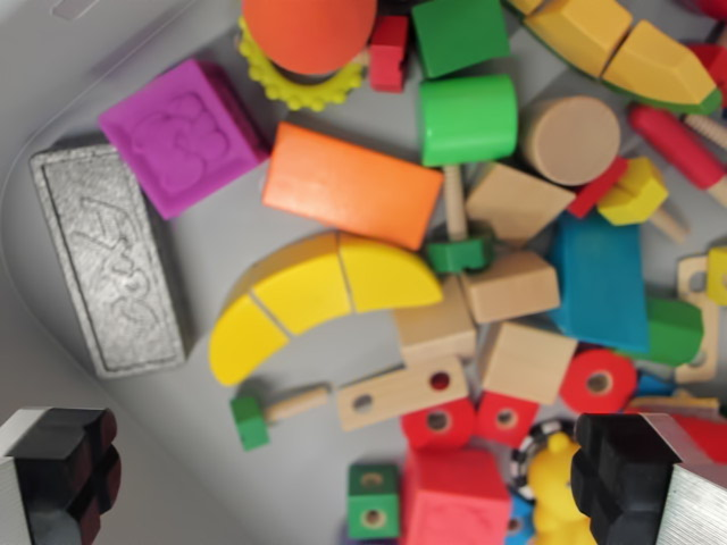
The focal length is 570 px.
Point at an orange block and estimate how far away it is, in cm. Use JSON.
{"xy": [369, 193], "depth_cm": 31.1}
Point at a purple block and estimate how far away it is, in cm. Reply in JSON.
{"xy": [183, 133], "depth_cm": 27.0}
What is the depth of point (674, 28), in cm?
30.7
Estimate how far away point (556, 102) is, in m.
0.280
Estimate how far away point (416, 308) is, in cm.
34.0
